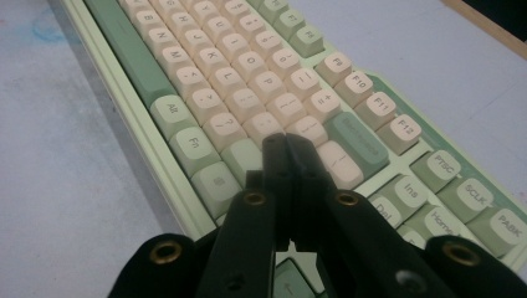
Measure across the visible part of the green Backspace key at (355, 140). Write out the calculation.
True size ≈ 3.7 cm
Opposite edges: (335, 116), (380, 170)
Size in pixels = √((380 − 335)² + (170 − 116)²) = 70 px
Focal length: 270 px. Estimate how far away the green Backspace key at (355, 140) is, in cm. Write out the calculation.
Distance = focal length × true size ÷ size in pixels = 270 × 3.7 ÷ 70 = 14.3 cm
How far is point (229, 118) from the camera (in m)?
0.14
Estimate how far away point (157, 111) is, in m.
0.14
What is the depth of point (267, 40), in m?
0.17
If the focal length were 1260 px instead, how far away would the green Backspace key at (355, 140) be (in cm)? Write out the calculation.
Distance = focal length × true size ÷ size in pixels = 1260 × 3.7 ÷ 70 = 66.6 cm
